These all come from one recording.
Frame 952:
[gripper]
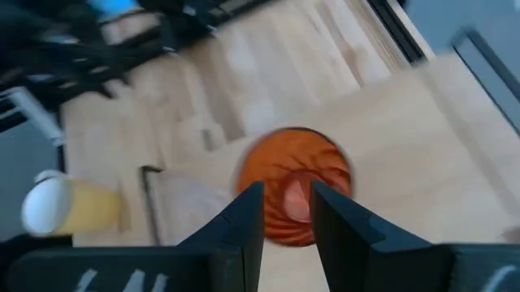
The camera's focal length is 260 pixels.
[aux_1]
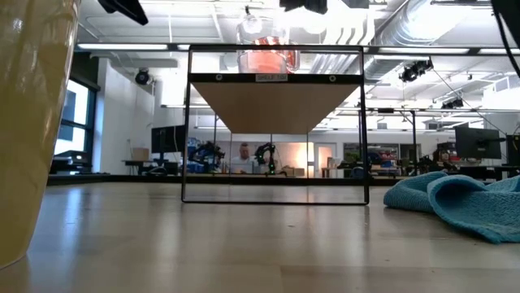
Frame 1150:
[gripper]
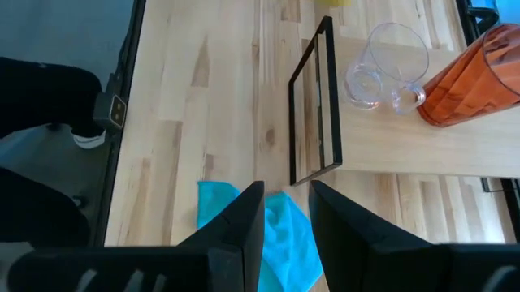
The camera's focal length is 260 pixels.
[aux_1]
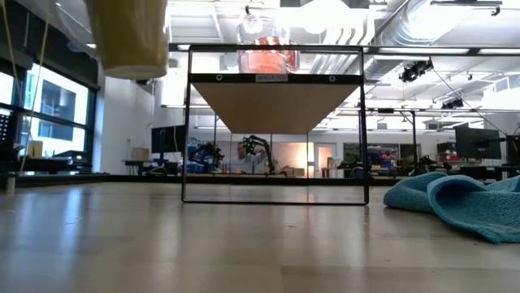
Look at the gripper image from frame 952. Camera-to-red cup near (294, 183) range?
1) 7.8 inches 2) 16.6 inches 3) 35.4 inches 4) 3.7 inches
1) 7.8 inches
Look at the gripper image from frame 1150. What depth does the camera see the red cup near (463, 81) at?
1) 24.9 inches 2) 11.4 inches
2) 11.4 inches
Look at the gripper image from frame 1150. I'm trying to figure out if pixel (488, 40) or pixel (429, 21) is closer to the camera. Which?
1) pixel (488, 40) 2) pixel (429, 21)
1) pixel (488, 40)
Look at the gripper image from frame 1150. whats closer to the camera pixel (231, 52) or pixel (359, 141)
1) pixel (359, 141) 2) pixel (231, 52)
1) pixel (359, 141)
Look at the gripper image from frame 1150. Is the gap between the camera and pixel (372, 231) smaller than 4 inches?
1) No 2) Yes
2) Yes
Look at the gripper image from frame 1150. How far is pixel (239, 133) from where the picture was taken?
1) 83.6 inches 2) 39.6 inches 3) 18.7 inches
3) 18.7 inches
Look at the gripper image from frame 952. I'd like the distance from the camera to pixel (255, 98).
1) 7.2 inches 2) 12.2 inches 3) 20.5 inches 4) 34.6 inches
3) 20.5 inches
